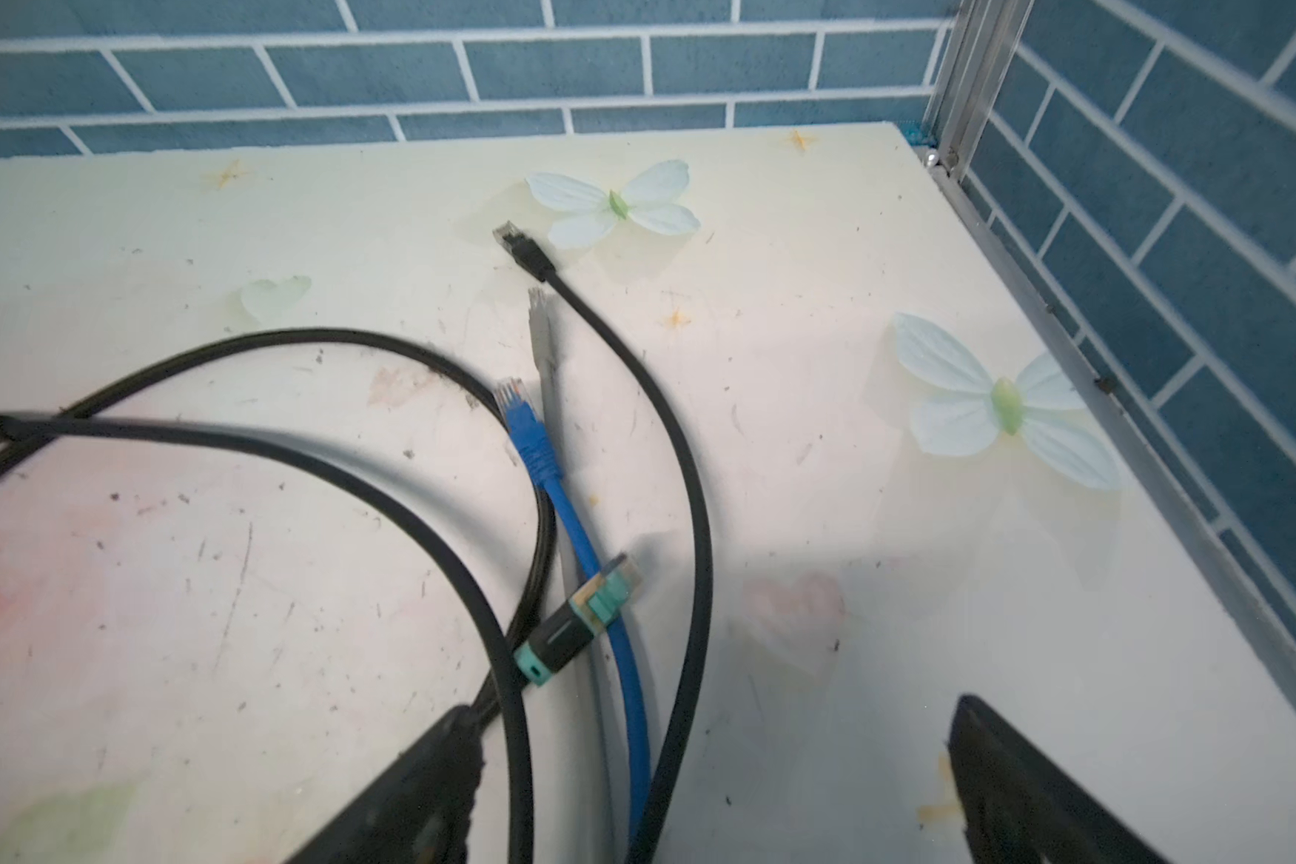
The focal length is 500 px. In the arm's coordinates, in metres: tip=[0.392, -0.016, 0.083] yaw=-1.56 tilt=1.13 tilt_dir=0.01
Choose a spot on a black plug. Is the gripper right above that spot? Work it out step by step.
Black plug: pixel (524, 248)
Where the gripper would land: (704, 773)
Offset right in the image ≈ -0.096 m
Offset up in the image ≈ 0.226 m
Image right, in the arm's axes = (cos(yaw), sin(yaw)) = (cos(-1.56), sin(-1.56)) = (0.011, -1.000)
Image up, in the arm's axes = (-sin(yaw), cos(yaw)) = (1.000, 0.011)
Move = offset right · image right + offset up · image up = -0.096 · (0.011, -1.000) + 0.226 · (1.000, 0.011) = (0.225, 0.098) m
Target = tip + move = (0.392, -0.016) + (0.225, 0.098) = (0.617, 0.082) m
Length of the move = √(0.225² + 0.098²) = 0.245 m
Lined up (within 0.02 m)? 0.245 ≥ 0.02, so no
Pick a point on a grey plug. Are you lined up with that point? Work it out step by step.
Grey plug: pixel (541, 329)
Where the gripper would land: (704, 773)
Offset right in the image ≈ -0.076 m
Offset up in the image ≈ 0.167 m
Image right, in the arm's axes = (cos(yaw), sin(yaw)) = (cos(-1.56), sin(-1.56)) = (0.011, -1.000)
Image up, in the arm's axes = (-sin(yaw), cos(yaw)) = (1.000, 0.011)
Move = offset right · image right + offset up · image up = -0.076 · (0.011, -1.000) + 0.167 · (1.000, 0.011) = (0.166, 0.078) m
Target = tip + move = (0.392, -0.016) + (0.166, 0.078) = (0.558, 0.062) m
Length of the move = √(0.166² + 0.078²) = 0.183 m
Lined up (within 0.02 m)? 0.183 ≥ 0.02, so no
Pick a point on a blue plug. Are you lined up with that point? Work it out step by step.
Blue plug: pixel (528, 429)
Where the gripper would land: (704, 773)
Offset right in the image ≈ -0.067 m
Offset up in the image ≈ 0.104 m
Image right, in the arm's axes = (cos(yaw), sin(yaw)) = (cos(-1.56), sin(-1.56)) = (0.011, -1.000)
Image up, in the arm's axes = (-sin(yaw), cos(yaw)) = (1.000, 0.011)
Move = offset right · image right + offset up · image up = -0.067 · (0.011, -1.000) + 0.104 · (1.000, 0.011) = (0.103, 0.068) m
Target = tip + move = (0.392, -0.016) + (0.103, 0.068) = (0.495, 0.052) m
Length of the move = √(0.103² + 0.068²) = 0.123 m
Lined up (within 0.02 m)? 0.123 ≥ 0.02, so no
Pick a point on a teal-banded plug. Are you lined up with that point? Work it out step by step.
Teal-banded plug: pixel (582, 618)
Where the gripper would land: (704, 773)
Offset right in the image ≈ -0.038 m
Offset up in the image ≈ 0.036 m
Image right, in the arm's axes = (cos(yaw), sin(yaw)) = (cos(-1.56), sin(-1.56)) = (0.011, -1.000)
Image up, in the arm's axes = (-sin(yaw), cos(yaw)) = (1.000, 0.011)
Move = offset right · image right + offset up · image up = -0.038 · (0.011, -1.000) + 0.036 · (1.000, 0.011) = (0.036, 0.038) m
Target = tip + move = (0.392, -0.016) + (0.036, 0.038) = (0.428, 0.022) m
Length of the move = √(0.036² + 0.038²) = 0.052 m
Lined up (within 0.02 m)? 0.052 ≥ 0.02, so no
